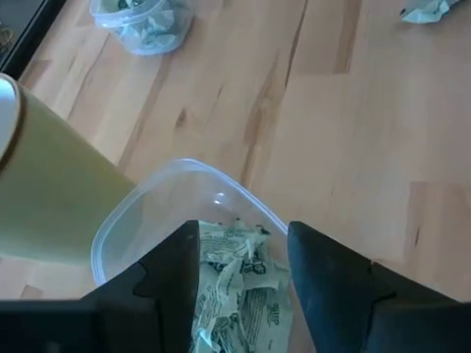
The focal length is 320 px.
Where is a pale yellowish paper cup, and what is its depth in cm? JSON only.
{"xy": [11, 189], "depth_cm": 14.6}
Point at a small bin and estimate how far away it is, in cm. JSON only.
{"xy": [150, 25], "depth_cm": 28.4}
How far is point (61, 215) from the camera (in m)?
0.176
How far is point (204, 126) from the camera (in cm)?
25.6
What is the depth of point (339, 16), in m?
0.252
